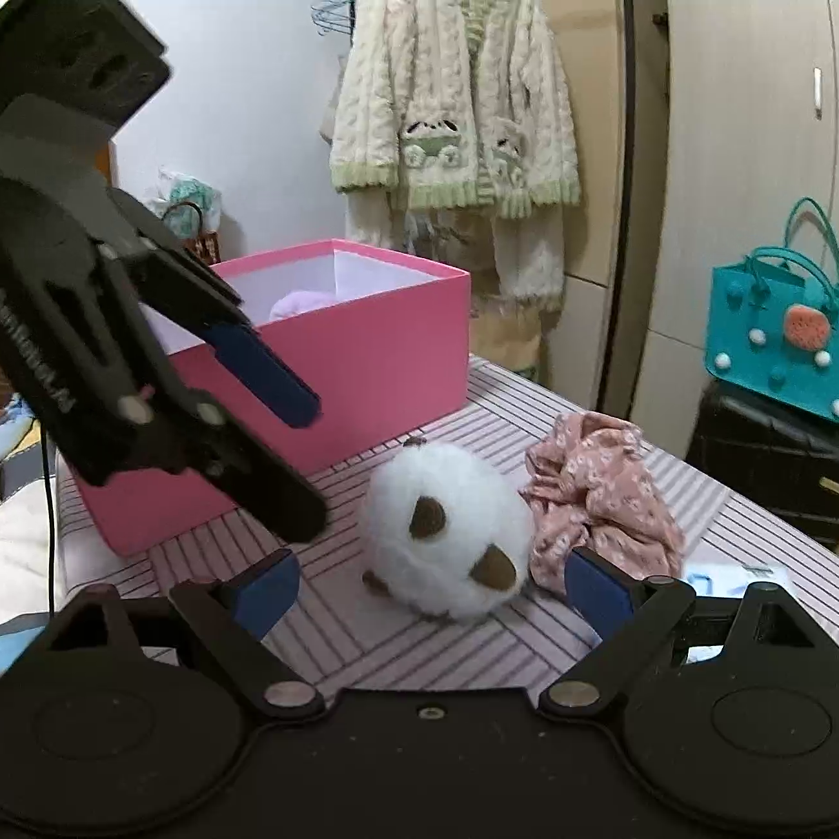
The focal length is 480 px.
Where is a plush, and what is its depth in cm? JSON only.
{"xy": [448, 530], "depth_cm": 18.3}
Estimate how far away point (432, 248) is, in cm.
143.4
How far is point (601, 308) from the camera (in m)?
1.132
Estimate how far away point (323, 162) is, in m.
1.284
